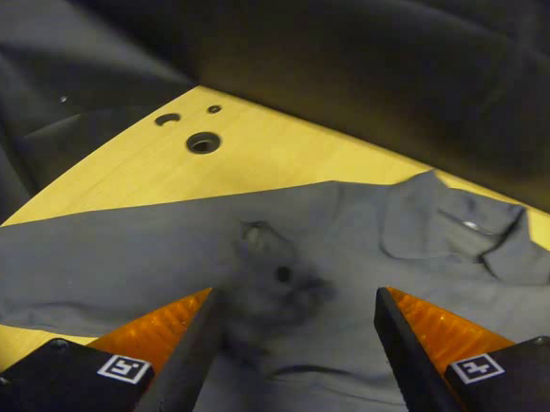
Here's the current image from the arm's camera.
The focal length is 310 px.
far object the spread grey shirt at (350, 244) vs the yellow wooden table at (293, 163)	the yellow wooden table
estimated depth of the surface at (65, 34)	0.444 m
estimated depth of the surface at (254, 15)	0.315 m
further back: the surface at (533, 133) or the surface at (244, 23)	the surface at (244, 23)
